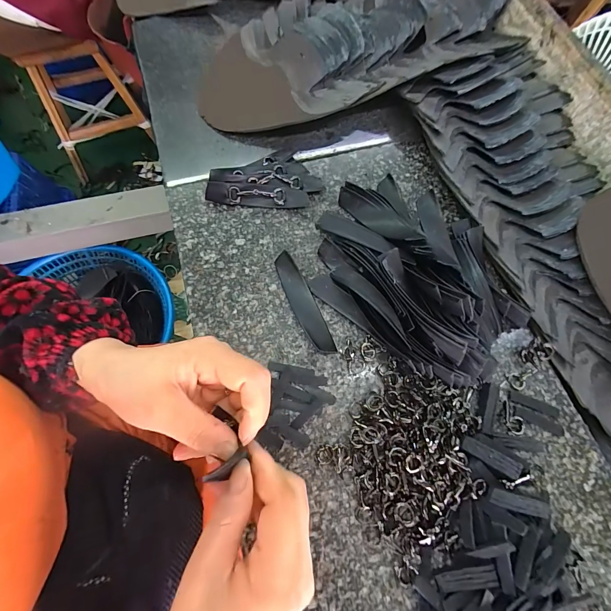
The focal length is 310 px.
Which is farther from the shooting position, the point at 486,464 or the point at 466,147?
the point at 466,147

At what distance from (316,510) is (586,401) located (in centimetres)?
29.3

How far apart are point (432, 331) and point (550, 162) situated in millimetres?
308

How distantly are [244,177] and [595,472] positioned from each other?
1.545 ft

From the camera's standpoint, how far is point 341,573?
0.260 metres

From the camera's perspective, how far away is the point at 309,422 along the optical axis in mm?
298

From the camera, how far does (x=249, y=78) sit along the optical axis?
43.3cm

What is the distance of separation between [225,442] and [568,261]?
16.17 inches

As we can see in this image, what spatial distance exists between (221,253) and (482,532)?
0.362m

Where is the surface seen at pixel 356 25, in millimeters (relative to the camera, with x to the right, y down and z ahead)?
(71, -390, 435)

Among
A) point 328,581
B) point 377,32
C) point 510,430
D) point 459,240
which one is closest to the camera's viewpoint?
point 328,581

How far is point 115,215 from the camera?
923 millimetres

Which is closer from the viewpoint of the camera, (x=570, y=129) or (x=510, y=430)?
(x=510, y=430)

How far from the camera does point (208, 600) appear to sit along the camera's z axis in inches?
6.20

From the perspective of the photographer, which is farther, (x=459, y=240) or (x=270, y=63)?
(x=270, y=63)

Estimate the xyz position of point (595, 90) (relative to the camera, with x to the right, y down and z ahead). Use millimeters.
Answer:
(360, -266, 387)

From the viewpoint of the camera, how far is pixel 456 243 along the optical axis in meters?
0.351

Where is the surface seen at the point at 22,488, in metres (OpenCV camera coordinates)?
(-0.178, 0.115, 0.197)

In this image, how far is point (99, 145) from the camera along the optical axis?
1.156 m

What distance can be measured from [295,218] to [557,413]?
1.129 ft

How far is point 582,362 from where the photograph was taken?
1.121 ft

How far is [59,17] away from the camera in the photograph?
782 millimetres

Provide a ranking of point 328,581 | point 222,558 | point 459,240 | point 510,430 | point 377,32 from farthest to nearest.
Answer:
point 377,32 → point 459,240 → point 510,430 → point 328,581 → point 222,558
